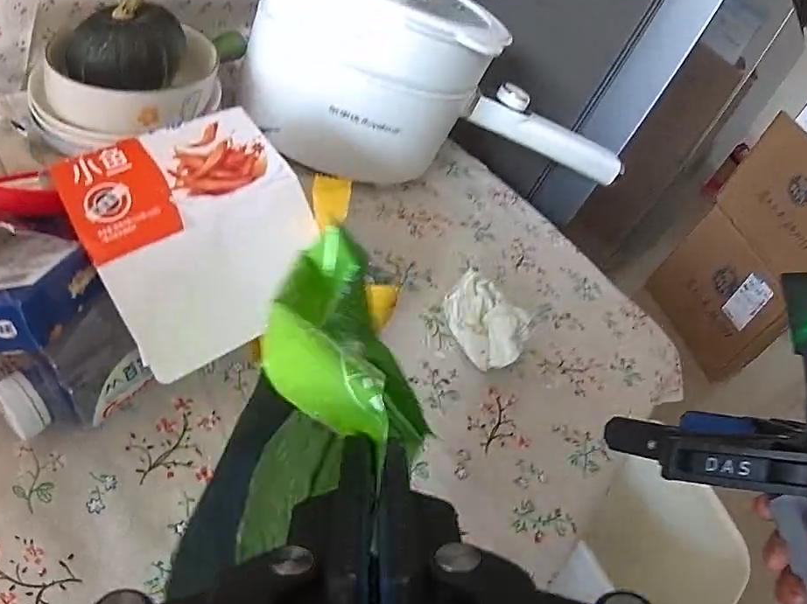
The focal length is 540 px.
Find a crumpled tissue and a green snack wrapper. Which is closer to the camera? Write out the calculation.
Crumpled tissue: at (488, 319), depth ≈ 36.9 cm
Green snack wrapper: at (333, 371), depth ≈ 12.8 cm
Depths: 12.8 < 36.9
Closer to the camera: green snack wrapper
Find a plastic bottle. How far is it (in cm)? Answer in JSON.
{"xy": [71, 389], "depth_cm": 21.9}
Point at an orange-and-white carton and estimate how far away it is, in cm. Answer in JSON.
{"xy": [185, 223], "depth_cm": 25.7}
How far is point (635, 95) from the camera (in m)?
0.578
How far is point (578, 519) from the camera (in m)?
0.334
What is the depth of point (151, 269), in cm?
24.4
